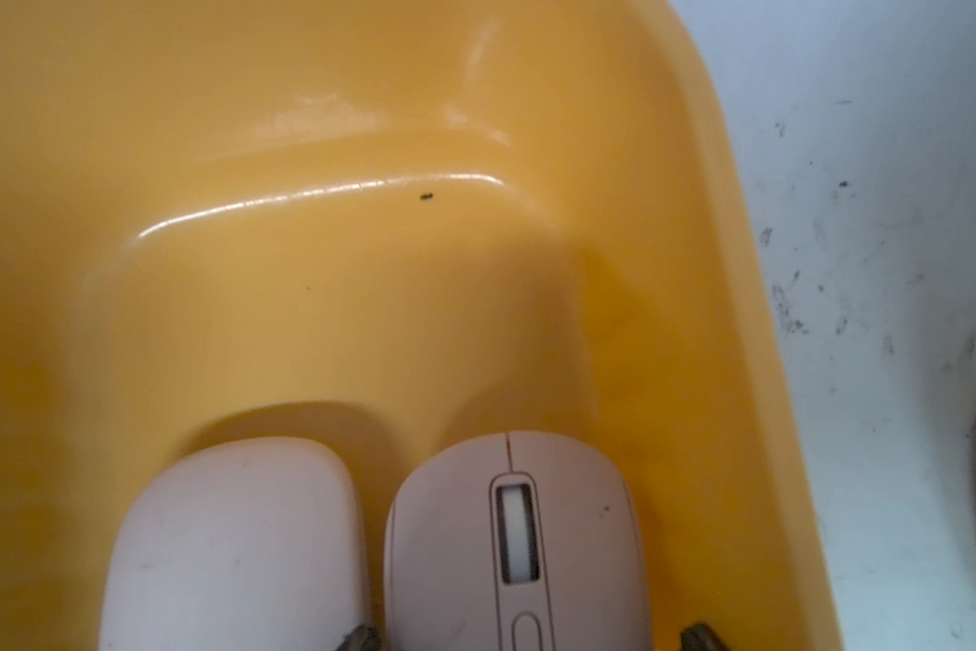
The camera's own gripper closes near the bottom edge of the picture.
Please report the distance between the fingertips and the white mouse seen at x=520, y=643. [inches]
~0.4 in

